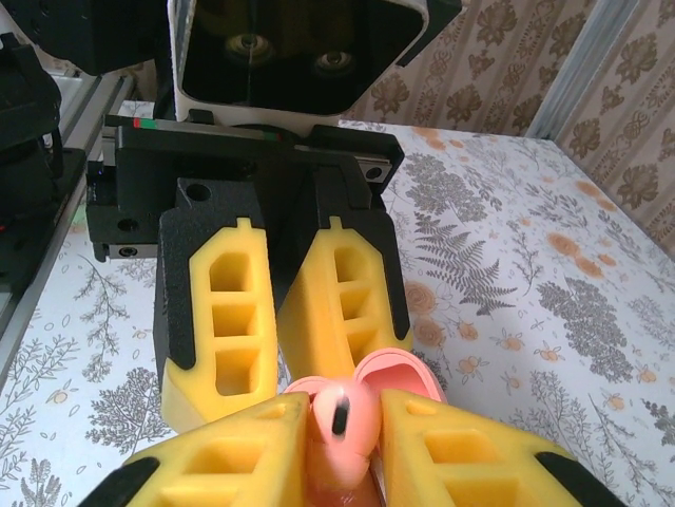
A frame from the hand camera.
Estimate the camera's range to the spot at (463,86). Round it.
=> 72 centimetres
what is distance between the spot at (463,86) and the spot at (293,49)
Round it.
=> 72 centimetres
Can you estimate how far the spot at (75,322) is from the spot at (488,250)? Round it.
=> 41 centimetres
